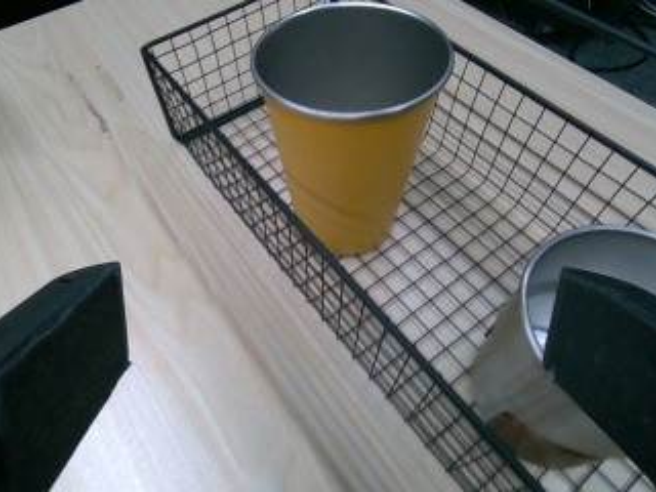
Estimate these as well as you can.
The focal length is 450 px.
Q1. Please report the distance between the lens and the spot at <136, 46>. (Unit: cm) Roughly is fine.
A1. 38 centimeters, roughly.

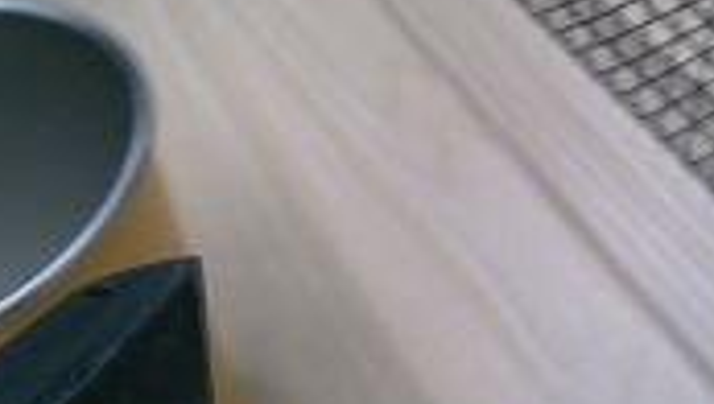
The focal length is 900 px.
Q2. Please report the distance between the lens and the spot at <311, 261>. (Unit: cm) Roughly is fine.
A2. 28 centimeters, roughly.

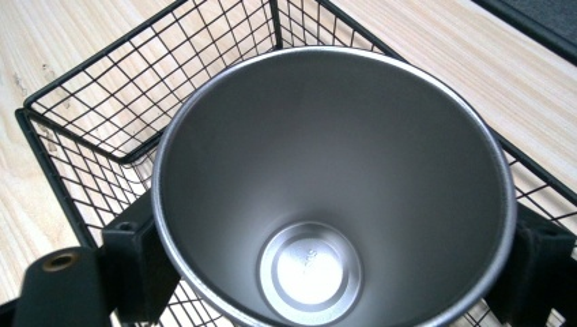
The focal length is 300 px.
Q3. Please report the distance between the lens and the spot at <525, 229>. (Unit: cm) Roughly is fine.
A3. 6 centimeters, roughly.

